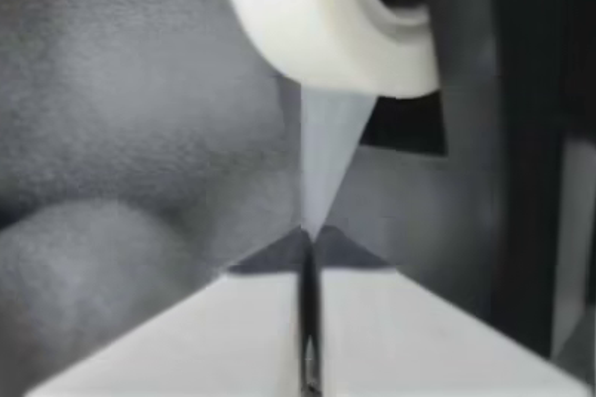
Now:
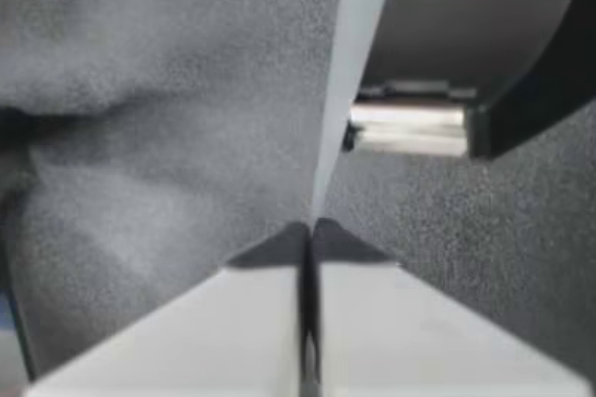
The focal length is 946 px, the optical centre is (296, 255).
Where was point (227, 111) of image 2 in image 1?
[177, 270]
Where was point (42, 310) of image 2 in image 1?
out of view
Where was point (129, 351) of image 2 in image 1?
on the gripper
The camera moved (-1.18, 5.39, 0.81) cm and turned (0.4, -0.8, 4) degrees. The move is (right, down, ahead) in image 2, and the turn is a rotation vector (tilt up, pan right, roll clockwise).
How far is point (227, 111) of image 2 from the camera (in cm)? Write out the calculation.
In image 1: (177, 270)
Lens distortion: small
Without the rotation = (177, 270) rotated by (-0.4, 0.8, -4) degrees = (192, 284)
Parallax in y = 284 - 111 = 173 px
Pixels from centre = 284 - 255 = 29 px
Depth = (focal length · move down - pixels from centre · move ahead) / parallax = (946 · 5.39 - 29 · 0.81) / 173 = (5098.94 - 23.49) / 173 = 5075.45 / 173 = 29.3 cm
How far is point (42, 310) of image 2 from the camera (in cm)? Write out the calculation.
In image 1: out of view, so can't triangulate
Estimated depth ≈ 41.2 cm
